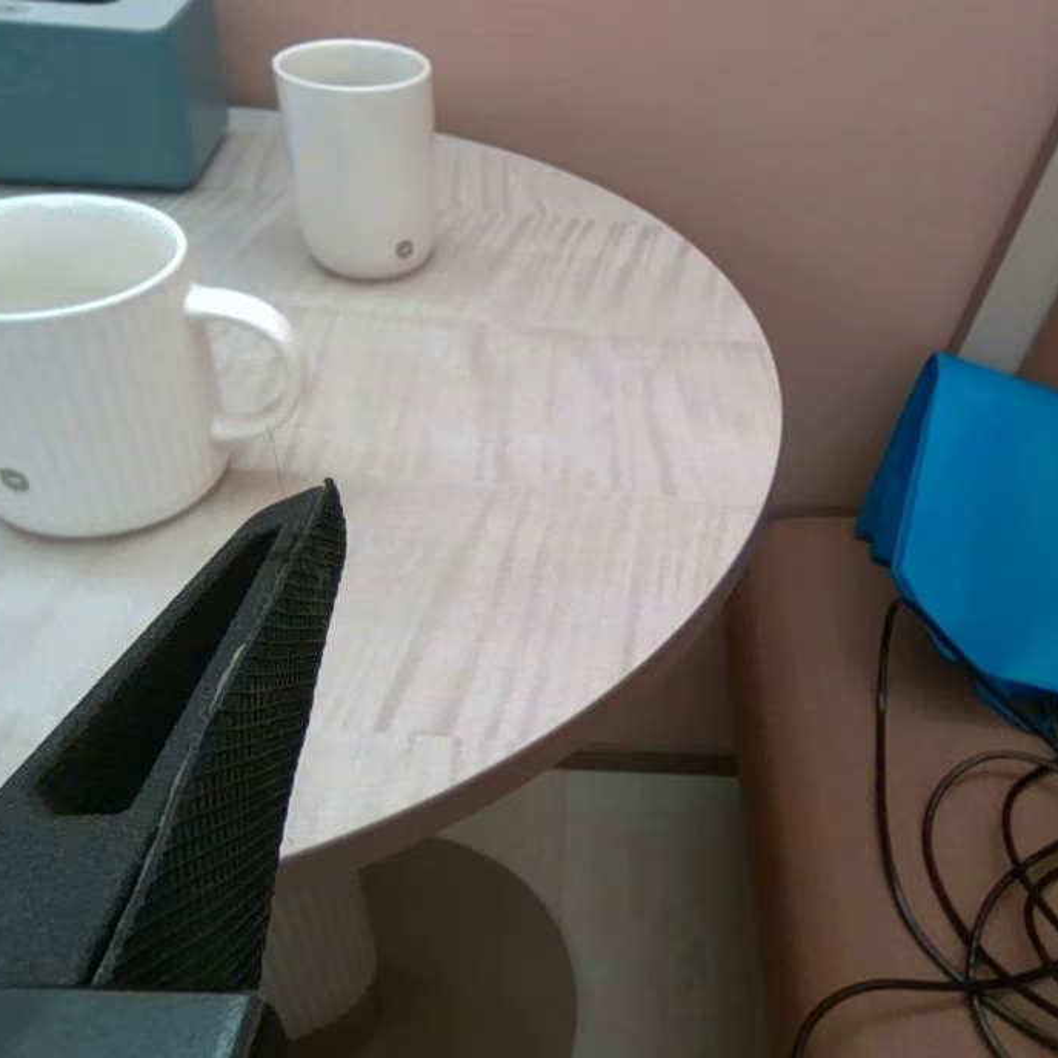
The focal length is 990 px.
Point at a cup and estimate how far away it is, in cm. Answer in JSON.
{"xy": [36, 389], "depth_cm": 31.0}
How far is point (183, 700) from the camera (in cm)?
8.9
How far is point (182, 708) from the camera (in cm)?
8.8
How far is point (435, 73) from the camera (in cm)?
66.6
